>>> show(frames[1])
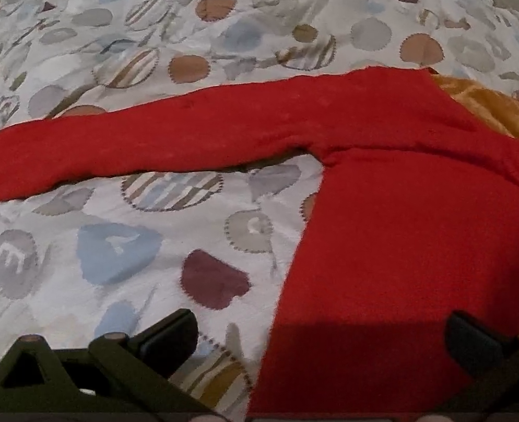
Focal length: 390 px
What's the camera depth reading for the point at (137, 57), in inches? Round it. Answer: 17 inches
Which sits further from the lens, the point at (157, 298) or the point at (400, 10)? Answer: the point at (400, 10)
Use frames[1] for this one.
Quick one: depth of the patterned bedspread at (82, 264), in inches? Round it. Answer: 10 inches
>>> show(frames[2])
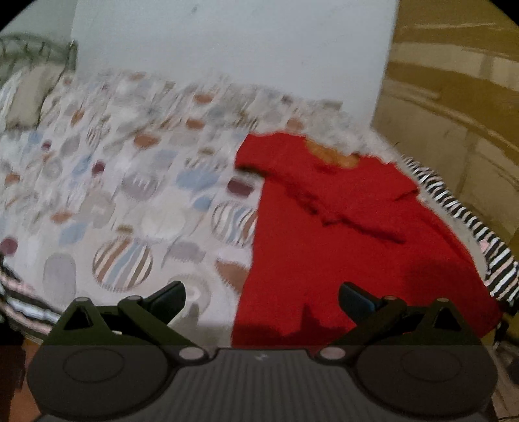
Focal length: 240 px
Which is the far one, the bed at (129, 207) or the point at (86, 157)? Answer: the point at (86, 157)
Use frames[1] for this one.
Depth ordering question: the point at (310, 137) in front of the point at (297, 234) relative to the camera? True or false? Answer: false
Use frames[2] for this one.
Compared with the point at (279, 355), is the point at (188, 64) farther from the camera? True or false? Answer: true
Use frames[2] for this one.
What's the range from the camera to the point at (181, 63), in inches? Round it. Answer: 49 inches
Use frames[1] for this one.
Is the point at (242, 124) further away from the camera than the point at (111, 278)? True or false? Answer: true
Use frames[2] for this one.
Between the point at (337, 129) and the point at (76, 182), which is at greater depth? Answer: the point at (337, 129)
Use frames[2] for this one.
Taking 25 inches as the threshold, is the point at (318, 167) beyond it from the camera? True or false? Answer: false
